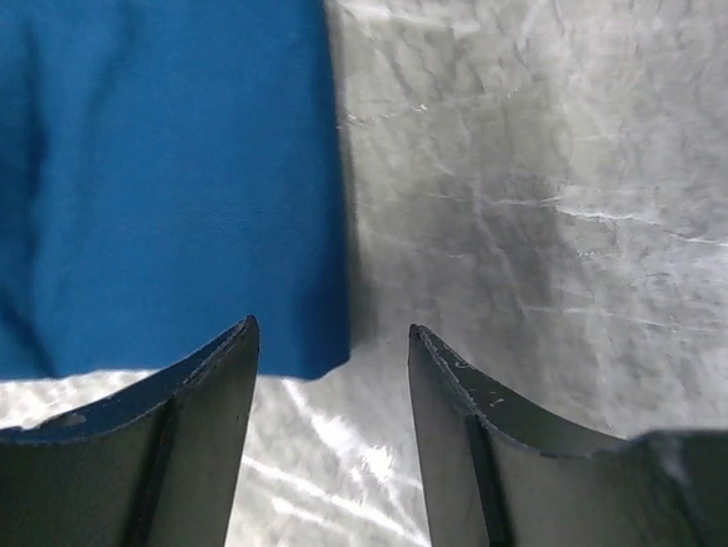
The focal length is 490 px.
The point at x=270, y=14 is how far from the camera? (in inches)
About 6.9 in.
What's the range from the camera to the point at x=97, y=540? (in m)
I'd estimate 0.061 m.
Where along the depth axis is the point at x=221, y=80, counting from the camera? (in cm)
Somewhere near 18.8 cm.
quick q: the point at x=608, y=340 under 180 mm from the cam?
Yes.
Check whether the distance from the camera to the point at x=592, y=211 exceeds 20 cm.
No.
